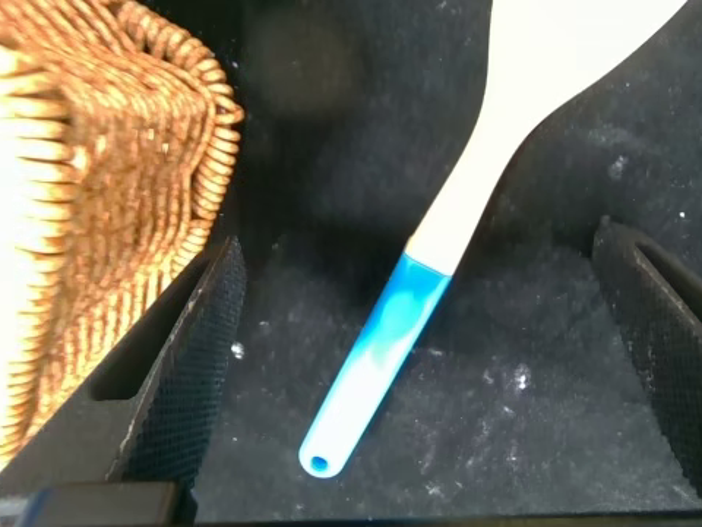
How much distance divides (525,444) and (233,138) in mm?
127

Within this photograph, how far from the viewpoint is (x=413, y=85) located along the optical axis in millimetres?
117

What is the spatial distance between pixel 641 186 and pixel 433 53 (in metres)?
0.062

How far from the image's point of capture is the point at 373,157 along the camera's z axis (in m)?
0.125

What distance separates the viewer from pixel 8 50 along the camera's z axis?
6.3 centimetres

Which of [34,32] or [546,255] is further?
[546,255]

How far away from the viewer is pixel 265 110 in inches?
4.98

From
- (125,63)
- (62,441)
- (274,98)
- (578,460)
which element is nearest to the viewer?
(62,441)

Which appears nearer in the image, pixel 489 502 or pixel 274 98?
pixel 274 98

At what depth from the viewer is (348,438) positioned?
141 millimetres

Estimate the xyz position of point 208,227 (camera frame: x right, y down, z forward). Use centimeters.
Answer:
(-4.0, -1.0, 13.7)

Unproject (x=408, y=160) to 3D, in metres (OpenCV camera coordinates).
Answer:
(0.015, -0.027, 0.124)

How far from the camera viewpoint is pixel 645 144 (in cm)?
11.0

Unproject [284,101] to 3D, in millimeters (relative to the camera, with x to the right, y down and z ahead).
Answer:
(-17, -42, 125)

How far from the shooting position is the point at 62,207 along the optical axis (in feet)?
0.251

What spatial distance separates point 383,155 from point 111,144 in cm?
6.4

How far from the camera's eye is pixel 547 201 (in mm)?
120

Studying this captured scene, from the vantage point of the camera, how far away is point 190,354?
0.089 meters

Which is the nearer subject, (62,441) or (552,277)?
(62,441)

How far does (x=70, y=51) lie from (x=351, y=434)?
0.116m

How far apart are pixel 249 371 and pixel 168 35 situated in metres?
0.100

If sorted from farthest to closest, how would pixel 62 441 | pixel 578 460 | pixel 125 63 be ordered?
pixel 578 460 > pixel 125 63 > pixel 62 441

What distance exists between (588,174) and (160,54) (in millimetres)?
109
